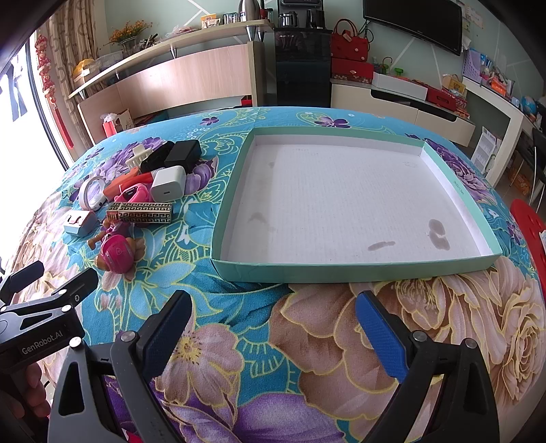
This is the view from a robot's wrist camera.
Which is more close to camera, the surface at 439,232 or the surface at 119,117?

The surface at 439,232

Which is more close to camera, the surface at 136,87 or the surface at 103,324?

The surface at 103,324

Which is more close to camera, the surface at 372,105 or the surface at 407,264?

The surface at 407,264

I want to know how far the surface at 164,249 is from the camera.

Approximately 0.187 metres

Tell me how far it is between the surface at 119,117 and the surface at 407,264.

Approximately 1.634 metres

